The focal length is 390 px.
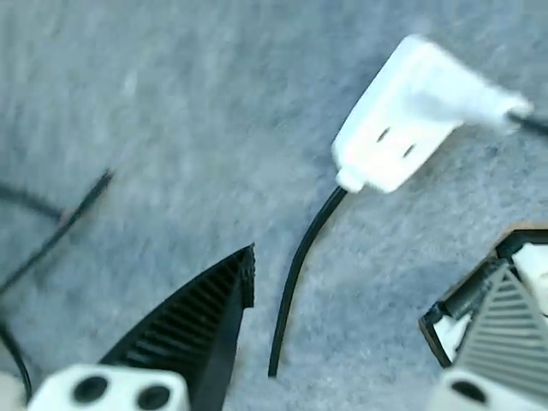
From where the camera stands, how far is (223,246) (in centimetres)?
21.0

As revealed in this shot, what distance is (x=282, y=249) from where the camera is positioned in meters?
0.21

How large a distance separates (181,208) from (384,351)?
15.2 centimetres

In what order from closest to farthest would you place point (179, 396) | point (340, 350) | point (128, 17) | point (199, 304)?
1. point (179, 396)
2. point (199, 304)
3. point (128, 17)
4. point (340, 350)

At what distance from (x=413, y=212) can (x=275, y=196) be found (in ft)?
0.23

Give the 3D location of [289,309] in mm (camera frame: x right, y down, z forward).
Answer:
(10, 63, 228)

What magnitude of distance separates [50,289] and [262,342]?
128 millimetres

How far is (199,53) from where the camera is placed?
170 millimetres

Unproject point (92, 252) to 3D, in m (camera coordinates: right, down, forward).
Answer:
(-0.099, 0.027, 0.213)

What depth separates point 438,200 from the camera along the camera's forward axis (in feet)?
0.65

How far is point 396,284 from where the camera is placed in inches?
8.61

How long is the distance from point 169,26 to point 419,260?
6.69 inches

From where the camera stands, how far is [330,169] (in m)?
0.19

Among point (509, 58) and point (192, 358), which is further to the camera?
point (509, 58)

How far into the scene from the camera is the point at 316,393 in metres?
0.26

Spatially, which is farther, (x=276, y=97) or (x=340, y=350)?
(x=340, y=350)

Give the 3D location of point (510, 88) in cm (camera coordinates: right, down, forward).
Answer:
(10.6, -5.0, 17.2)

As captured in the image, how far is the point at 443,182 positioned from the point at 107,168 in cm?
16.7

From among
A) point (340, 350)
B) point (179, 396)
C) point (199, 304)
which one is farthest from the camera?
point (340, 350)

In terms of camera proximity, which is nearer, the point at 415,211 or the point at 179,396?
the point at 179,396

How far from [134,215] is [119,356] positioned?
127 millimetres

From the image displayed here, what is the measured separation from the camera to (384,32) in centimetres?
16.5

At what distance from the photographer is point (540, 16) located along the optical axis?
160mm
